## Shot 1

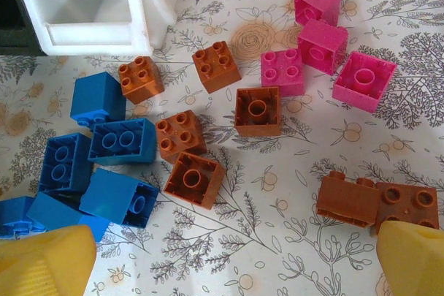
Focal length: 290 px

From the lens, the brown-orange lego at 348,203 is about 15.9 cm away.
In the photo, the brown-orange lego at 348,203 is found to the right of the gripper.
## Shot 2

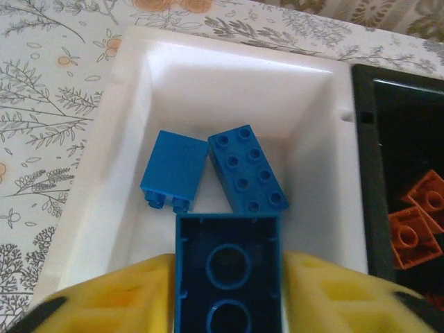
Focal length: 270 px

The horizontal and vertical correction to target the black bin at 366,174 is 6.3 cm right and 1.6 cm up.
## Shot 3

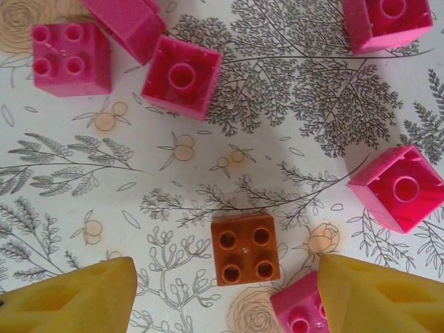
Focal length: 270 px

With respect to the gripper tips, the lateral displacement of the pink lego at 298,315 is 3.5 cm right.
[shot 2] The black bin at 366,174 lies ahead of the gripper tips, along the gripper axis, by 3.9 cm.
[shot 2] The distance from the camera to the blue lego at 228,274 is 8.2 cm.
